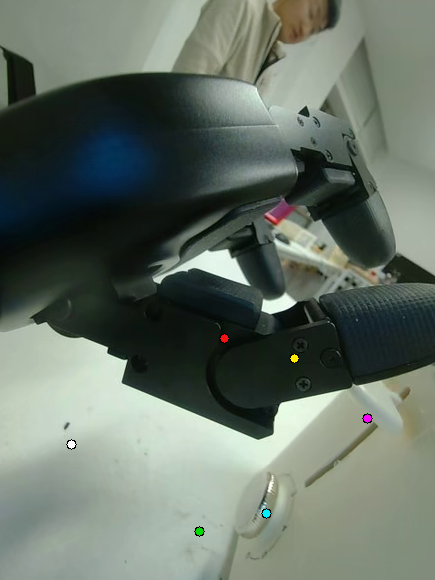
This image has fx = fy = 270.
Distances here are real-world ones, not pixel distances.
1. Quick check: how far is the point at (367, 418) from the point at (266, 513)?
The distance is about 6.2 centimetres.
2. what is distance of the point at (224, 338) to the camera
Depth: 7.4 centimetres.
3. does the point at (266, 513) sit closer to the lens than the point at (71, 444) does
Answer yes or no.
yes
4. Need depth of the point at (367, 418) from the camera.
About 11.6 centimetres from the camera.
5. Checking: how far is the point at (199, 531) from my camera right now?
The depth is 15.3 centimetres.
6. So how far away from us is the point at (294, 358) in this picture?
Somewhere near 6.9 centimetres.
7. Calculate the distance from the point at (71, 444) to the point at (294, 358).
I'd say 15.5 centimetres.
